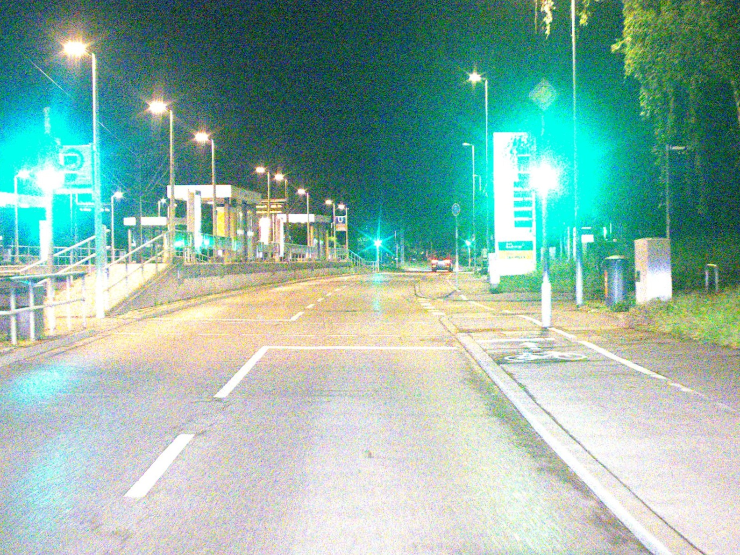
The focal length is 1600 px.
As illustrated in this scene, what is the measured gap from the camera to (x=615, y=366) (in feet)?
58.2

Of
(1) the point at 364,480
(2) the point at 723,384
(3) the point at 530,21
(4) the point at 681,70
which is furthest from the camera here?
(3) the point at 530,21

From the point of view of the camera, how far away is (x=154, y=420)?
13.1 metres

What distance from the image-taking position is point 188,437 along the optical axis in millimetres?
12030

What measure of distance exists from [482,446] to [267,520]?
11.4ft

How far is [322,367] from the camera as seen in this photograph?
1872cm

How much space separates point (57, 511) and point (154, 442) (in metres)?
2.96

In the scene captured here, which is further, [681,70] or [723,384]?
[681,70]

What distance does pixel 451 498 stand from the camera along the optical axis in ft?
30.7

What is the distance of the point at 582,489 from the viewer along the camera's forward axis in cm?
981

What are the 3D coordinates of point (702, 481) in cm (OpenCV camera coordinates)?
(199, 121, 957)

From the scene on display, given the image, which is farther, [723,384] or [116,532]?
[723,384]

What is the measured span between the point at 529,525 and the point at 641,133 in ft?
134

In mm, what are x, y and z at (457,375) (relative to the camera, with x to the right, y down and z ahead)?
(970, 1077, 17705)

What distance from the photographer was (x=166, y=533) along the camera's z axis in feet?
26.7

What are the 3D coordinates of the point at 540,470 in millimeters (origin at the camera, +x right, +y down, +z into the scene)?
(1130, 1275, 10634)

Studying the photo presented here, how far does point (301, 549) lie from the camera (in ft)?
25.5

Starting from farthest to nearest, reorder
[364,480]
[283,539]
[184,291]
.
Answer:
[184,291] → [364,480] → [283,539]

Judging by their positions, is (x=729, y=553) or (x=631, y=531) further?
(x=631, y=531)

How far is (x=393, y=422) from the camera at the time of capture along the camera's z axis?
13292 millimetres

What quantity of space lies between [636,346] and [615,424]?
26.7 feet

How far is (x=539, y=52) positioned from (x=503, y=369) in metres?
35.9

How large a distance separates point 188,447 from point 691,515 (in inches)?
166
